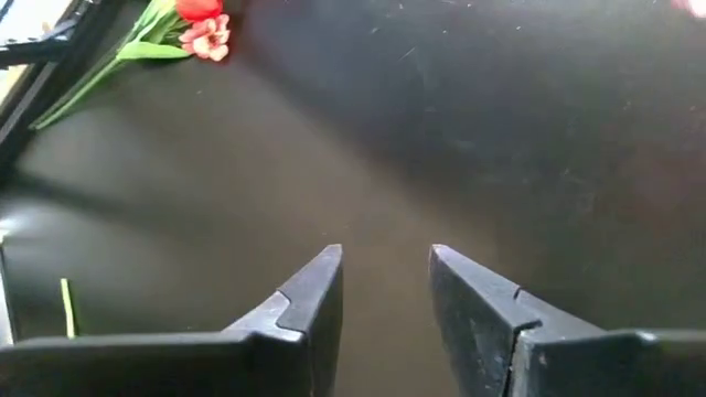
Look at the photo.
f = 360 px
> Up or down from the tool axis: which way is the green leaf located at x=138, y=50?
Move the gripper up.
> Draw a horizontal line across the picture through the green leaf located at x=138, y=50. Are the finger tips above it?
No.
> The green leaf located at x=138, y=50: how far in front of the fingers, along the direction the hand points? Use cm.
Roughly 30.5cm.
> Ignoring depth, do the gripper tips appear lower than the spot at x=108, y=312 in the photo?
No.
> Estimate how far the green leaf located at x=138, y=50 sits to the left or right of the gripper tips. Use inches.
About 9.6in to the left, I think.
